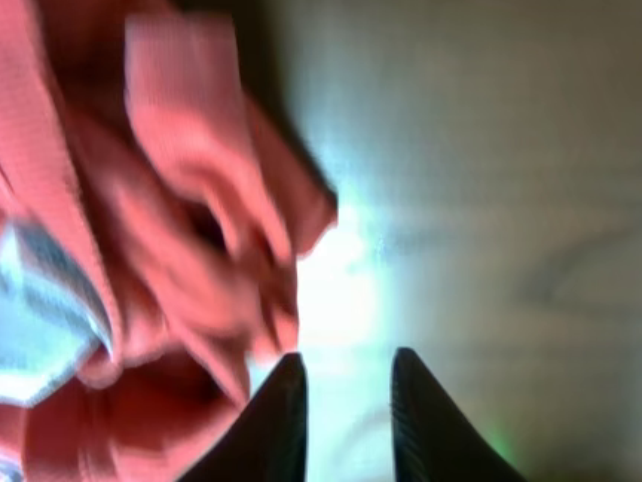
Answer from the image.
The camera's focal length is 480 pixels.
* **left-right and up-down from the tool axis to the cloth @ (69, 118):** 6 cm to the left, 5 cm up.
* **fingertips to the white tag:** 9 cm.
